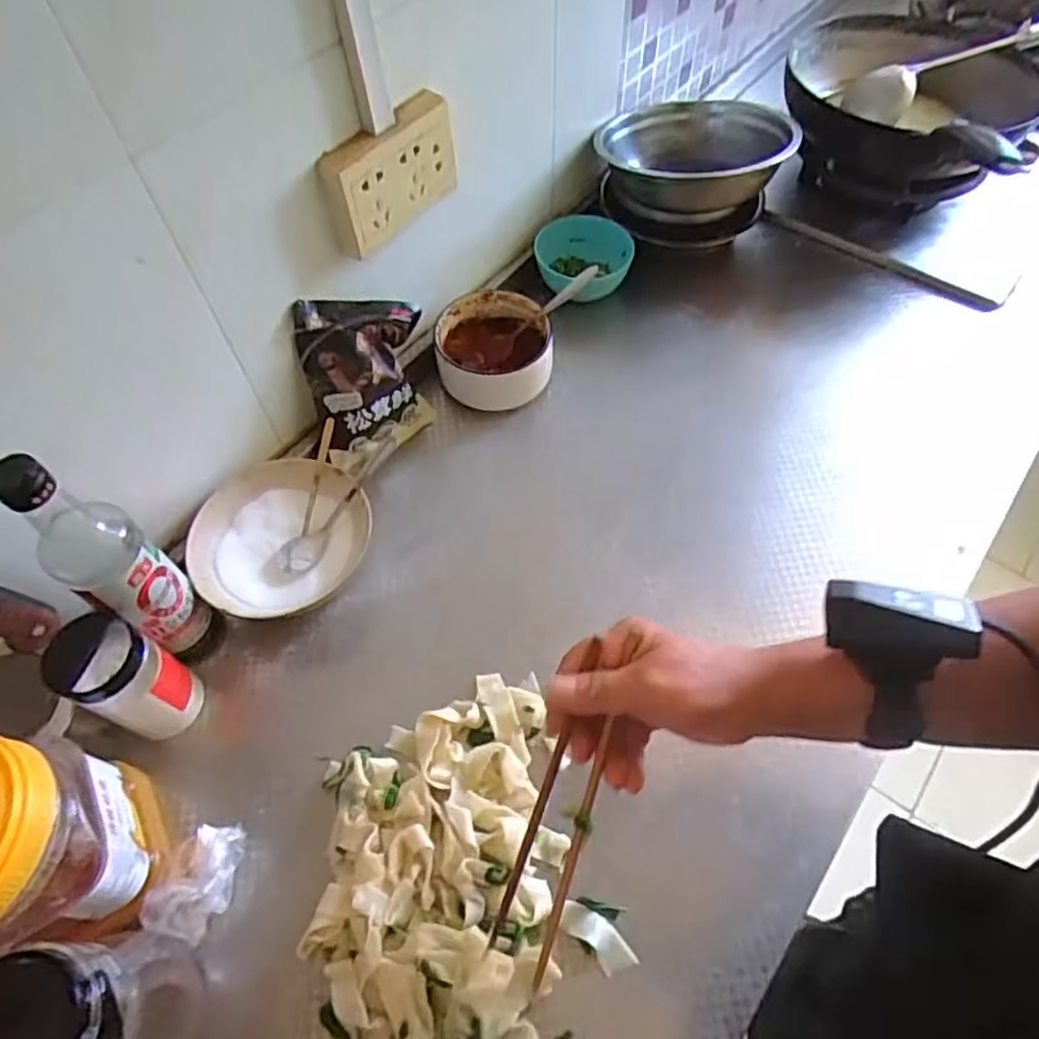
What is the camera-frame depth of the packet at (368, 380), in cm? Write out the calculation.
Edge pixels: (343, 300), (343, 460)
Physical size parallel to the image plane ≈ 16.0 cm
Apparent size = 460 − 300 = 160 px
Focal length ≈ 690 px
Depth = focal length × physical size / apparent size = 690 × 16.0 / 160 = 69.0 cm
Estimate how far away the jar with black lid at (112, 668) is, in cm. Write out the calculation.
Edge pixels: (56, 634), (189, 727)
Physical size parallel to the image plane ≈ 12.7 cm
Apparent size = √((189 − 56)² + (727 − 634)²) = 162 px
Depth = focal length × physical size / apparent size = 690 × 12.7 / 162 = 54.1 cm
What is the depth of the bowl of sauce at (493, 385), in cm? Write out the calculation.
Edge pixels: (493, 289), (493, 412)
Physical size parallel to the image plane ≈ 13.7 cm
Apparent size = 412 − 289 = 123 px
Depth = focal length × physical size / apparent size = 690 × 13.7 / 123 = 76.9 cm
